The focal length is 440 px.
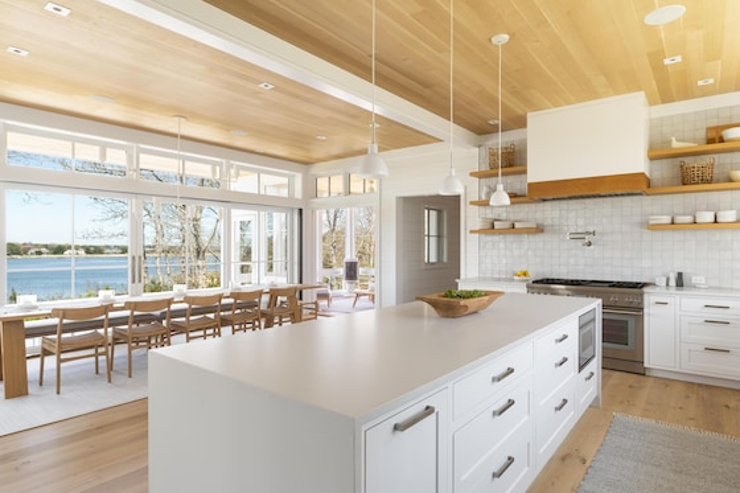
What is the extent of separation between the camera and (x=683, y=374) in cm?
391

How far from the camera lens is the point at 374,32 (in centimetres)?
285

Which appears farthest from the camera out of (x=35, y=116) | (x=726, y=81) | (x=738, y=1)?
(x=35, y=116)

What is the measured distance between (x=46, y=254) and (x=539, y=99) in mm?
5483

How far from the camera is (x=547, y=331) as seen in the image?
2200 millimetres

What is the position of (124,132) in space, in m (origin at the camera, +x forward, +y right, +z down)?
(5.34, -2.91, -1.35)

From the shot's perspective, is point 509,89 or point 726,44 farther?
point 509,89

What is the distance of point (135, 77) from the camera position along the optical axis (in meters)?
3.79

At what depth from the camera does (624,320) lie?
4097 millimetres

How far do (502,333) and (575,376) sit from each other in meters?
1.08

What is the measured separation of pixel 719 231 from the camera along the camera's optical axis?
13.6 ft

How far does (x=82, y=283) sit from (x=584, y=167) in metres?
5.63

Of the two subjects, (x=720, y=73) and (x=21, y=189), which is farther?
(x=21, y=189)

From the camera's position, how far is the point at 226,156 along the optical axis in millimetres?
6428

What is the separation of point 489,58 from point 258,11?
1.72 metres

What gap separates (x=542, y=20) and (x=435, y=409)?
8.60 ft

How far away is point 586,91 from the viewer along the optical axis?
4111 millimetres

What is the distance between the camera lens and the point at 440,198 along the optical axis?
25.1ft

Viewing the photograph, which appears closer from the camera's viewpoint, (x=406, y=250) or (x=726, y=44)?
(x=726, y=44)

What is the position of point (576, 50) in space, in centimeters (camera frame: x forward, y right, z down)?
(325, 153, -144)

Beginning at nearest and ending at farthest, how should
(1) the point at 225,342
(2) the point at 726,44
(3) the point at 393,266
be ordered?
(1) the point at 225,342, (2) the point at 726,44, (3) the point at 393,266

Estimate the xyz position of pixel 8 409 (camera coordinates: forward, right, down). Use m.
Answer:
(3.38, -2.75, 1.24)

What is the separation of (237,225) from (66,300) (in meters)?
2.54
